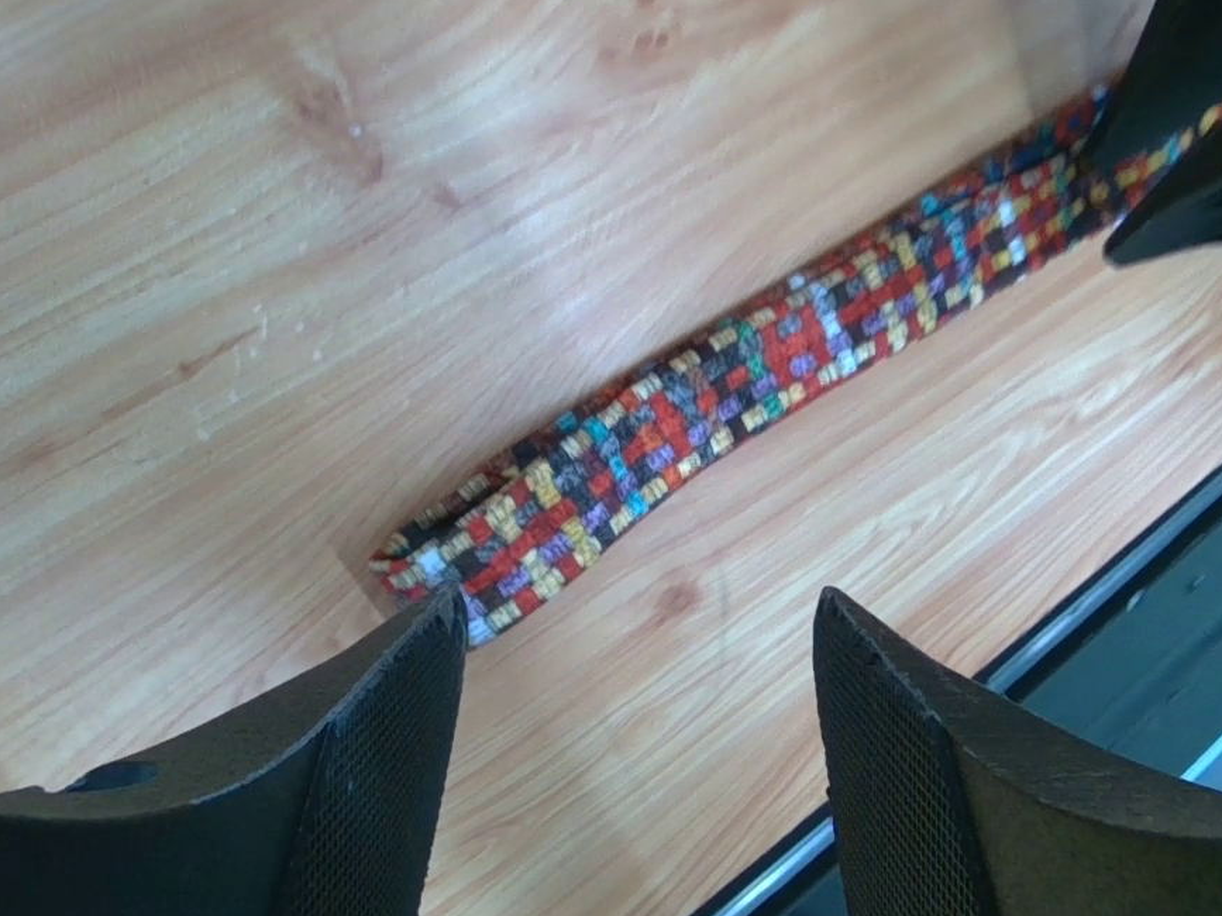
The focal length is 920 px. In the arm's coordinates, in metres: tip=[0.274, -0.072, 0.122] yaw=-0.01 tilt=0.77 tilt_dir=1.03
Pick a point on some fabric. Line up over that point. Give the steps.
Fabric: pixel (532, 519)
Where the gripper would land: (450, 464)
Offset right in the image ≈ 0.018 m
Offset up in the image ≈ -0.015 m
Image right, in the arm's axes = (cos(yaw), sin(yaw)) = (cos(-0.01), sin(-0.01)) = (1.000, -0.010)
Image up, in the arm's axes = (-sin(yaw), cos(yaw)) = (0.010, 1.000)
Move = offset right × image right + offset up × image up = 0.018 × (1.000, -0.010) + (-0.015) × (0.010, 1.000) = (0.018, -0.015) m
New position = tip + move = (0.274, -0.072) + (0.018, -0.015) = (0.292, -0.087) m
Distance to move = √(0.018² + (-0.015)²) = 0.023 m
Lined up before moving (within 0.02 m)? 0.023 ≥ 0.02, so no
